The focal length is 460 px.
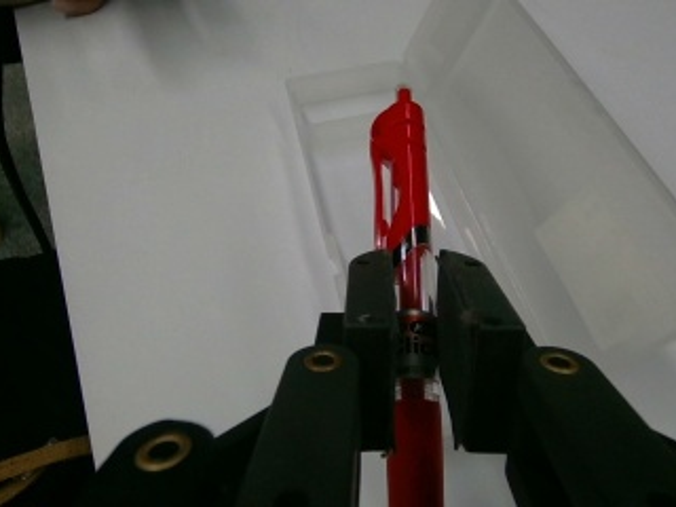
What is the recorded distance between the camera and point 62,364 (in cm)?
29.1

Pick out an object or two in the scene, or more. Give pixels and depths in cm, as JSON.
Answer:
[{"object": "red pen", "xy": [402, 178], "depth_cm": 11.3}]

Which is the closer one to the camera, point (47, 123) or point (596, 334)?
point (596, 334)

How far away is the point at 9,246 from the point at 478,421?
139.2 cm

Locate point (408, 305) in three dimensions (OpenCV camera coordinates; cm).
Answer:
(1.5, 1.1, 9.5)

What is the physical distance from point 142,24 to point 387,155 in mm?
310

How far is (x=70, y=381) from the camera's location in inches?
11.19

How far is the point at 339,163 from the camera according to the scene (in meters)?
0.263

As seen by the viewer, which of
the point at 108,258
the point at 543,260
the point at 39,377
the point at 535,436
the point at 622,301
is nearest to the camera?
the point at 535,436

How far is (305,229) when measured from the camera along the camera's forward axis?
0.787 feet

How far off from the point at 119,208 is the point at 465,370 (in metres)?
0.234

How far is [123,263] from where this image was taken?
0.236 m

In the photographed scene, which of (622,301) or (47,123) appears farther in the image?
(47,123)

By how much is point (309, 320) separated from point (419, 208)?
0.119m

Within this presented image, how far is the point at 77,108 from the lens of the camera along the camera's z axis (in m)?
0.302

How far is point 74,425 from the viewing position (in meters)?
0.270

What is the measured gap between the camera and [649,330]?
0.141 m

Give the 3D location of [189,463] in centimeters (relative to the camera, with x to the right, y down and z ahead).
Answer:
(-1.8, 2.5, 5.6)
